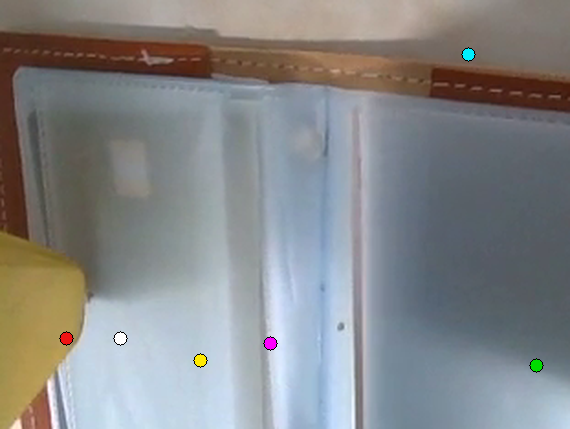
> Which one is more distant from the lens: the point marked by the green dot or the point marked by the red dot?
point marked by the red dot
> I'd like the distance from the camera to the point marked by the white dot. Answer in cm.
15
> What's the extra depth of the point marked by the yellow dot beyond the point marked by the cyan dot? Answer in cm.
3
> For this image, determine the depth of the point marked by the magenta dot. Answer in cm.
13
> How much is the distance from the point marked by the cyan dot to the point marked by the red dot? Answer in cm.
9
